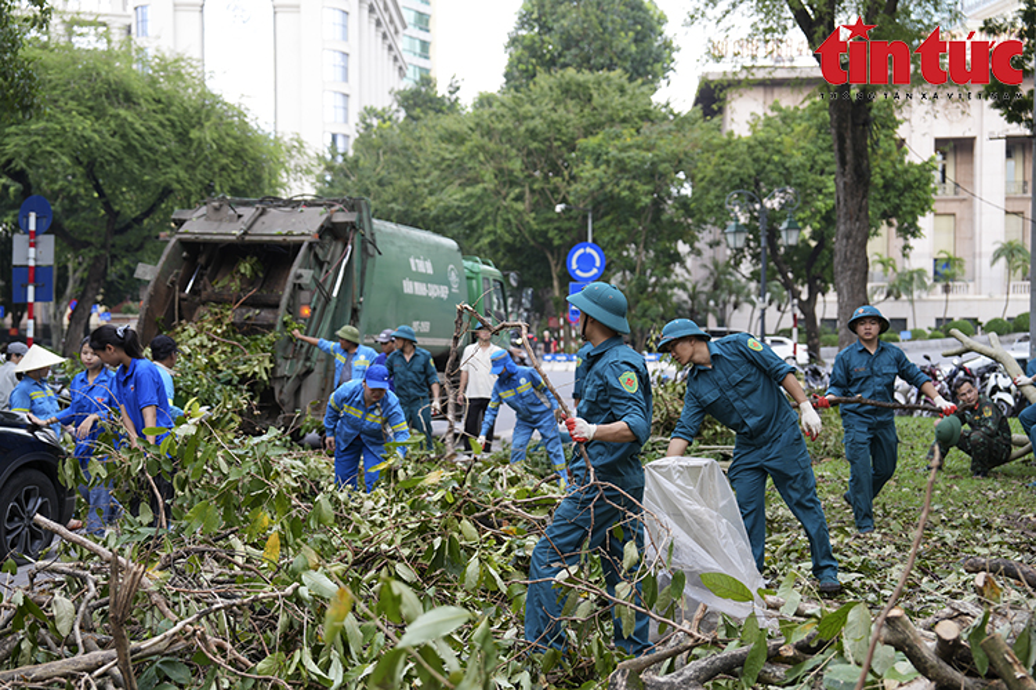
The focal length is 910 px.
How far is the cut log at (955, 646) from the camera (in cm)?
243.9
